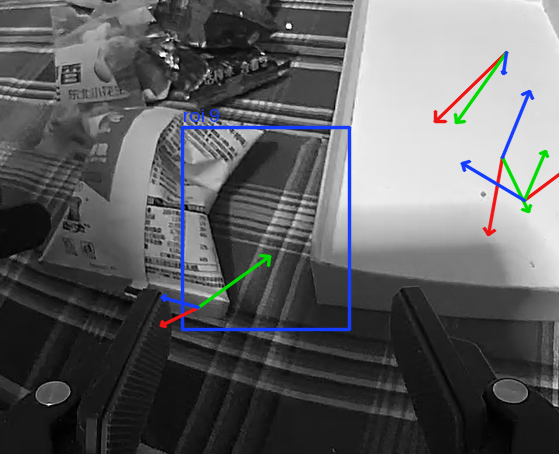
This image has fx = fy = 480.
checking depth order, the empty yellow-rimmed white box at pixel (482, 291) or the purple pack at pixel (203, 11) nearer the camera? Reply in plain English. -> The empty yellow-rimmed white box is closest.
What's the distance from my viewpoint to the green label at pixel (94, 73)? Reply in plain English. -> The green label at pixel (94, 73) sits about 23 cm away.
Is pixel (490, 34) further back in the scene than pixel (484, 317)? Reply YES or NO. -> YES
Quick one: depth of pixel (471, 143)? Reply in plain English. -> 23 cm.
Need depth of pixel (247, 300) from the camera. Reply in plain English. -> It's roughly 20 cm from the lens.
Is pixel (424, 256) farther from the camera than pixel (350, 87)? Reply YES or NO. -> NO
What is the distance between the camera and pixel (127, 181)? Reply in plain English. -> The depth is 18 cm.
